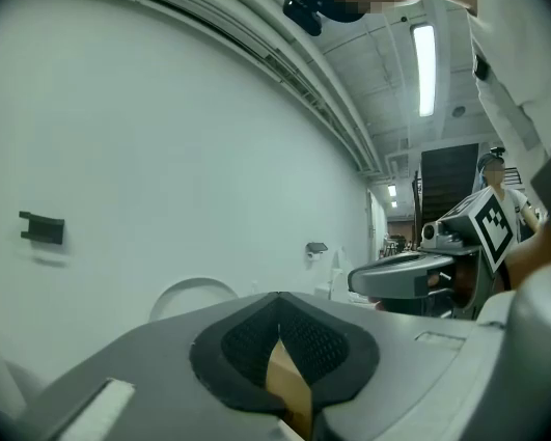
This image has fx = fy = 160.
Quick sanity check: point (x=140, y=280) more than 0.3 m out from the camera? Yes or no?
yes
Quick sanity check: point (x=370, y=184) more than 2 m out from the camera? Yes or no?
yes
Quick sanity check: point (x=323, y=108) more than 0.7 m out from the camera? Yes or no?
yes
Quick sanity check: point (x=347, y=184) more than 2 m out from the camera? Yes or no?
yes
